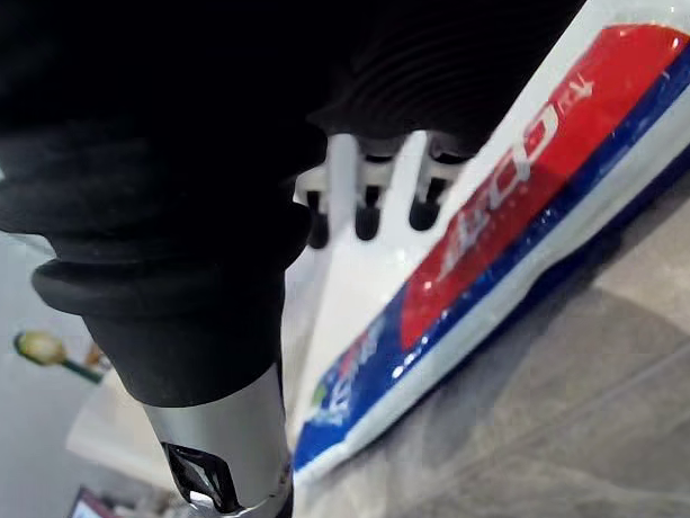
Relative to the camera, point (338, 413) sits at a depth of 17.7 cm.
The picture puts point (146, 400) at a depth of 7.5 cm.
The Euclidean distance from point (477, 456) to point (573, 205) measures 10.6 cm.
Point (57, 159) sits 4.5 cm from the camera.
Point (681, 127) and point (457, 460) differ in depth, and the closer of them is point (681, 127).
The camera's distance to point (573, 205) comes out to 10.3 cm.
